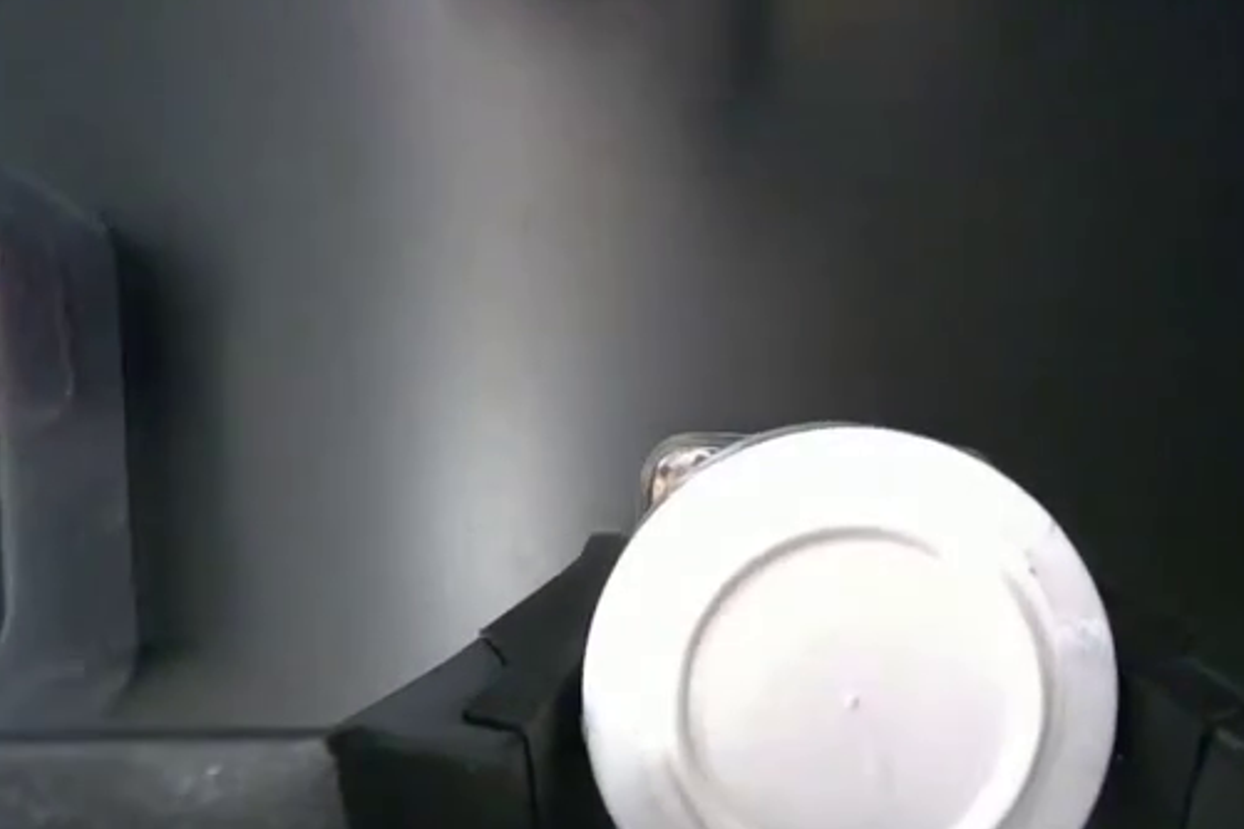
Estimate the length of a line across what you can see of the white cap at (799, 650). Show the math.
Actual size ≈ 4.6 cm
Endpoints: (587, 650), (1111, 650)
Size in pixels = 1111 − 587 = 524 px
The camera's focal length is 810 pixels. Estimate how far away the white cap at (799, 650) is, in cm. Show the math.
Depth = focal length × actual size / size in pixels = 810 × 4.6 / 524 = 7.1 cm
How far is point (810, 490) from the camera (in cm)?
7.1
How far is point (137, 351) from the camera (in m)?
0.284
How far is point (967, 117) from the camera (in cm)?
31.2
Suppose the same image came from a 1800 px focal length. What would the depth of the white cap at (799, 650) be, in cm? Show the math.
Depth = focal length × actual size / size in pixels = 1800 × 4.6 / 524 = 15.8 cm
